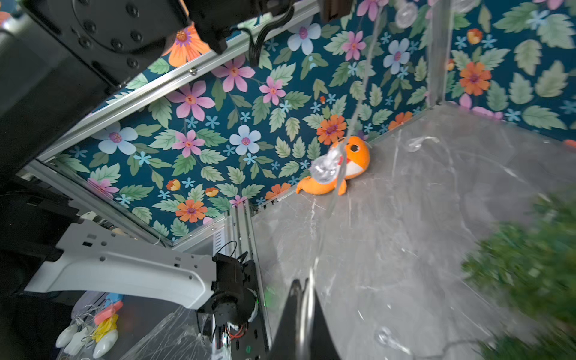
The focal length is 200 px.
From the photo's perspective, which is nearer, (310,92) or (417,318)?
(417,318)

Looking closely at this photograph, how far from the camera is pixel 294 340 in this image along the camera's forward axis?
0.207 feet

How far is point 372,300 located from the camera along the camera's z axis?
370mm

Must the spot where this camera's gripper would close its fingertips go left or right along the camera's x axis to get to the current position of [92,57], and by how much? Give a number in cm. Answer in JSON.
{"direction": "left", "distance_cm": 13.6}

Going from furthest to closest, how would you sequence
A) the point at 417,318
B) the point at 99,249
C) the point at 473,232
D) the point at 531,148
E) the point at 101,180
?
1. the point at 101,180
2. the point at 531,148
3. the point at 473,232
4. the point at 417,318
5. the point at 99,249

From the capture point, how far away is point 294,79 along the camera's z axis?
539 millimetres

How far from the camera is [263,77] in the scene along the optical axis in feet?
1.680

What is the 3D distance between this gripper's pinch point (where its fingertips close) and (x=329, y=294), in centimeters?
35.8

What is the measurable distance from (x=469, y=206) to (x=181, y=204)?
0.745 metres

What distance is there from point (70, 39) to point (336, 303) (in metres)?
0.459

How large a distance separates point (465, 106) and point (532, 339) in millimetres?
566

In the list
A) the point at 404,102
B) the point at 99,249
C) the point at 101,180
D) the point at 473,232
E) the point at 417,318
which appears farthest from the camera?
the point at 404,102

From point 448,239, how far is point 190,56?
63.5 centimetres

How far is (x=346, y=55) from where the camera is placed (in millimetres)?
547

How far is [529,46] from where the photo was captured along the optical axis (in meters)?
0.428

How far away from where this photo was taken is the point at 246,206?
2.188 ft

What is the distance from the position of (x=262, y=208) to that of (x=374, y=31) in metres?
0.571

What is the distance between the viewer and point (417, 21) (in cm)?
55.6

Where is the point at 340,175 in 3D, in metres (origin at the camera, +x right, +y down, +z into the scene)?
(0.110, 0.002, 0.517)

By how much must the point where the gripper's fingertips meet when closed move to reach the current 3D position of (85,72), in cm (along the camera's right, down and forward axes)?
(-14.4, -11.5, 4.0)

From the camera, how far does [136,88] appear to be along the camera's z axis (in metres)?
0.426

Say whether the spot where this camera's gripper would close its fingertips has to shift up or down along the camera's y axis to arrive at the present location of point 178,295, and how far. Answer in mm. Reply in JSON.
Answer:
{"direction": "down", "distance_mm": 120}

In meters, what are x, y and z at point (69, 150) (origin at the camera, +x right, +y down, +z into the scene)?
(-0.522, -0.053, 0.460)

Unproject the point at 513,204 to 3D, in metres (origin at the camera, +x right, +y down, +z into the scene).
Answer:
(0.416, 0.053, 0.388)

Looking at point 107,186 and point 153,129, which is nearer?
point 153,129

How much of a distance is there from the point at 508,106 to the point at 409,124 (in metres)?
0.223

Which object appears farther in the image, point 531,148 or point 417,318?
point 531,148
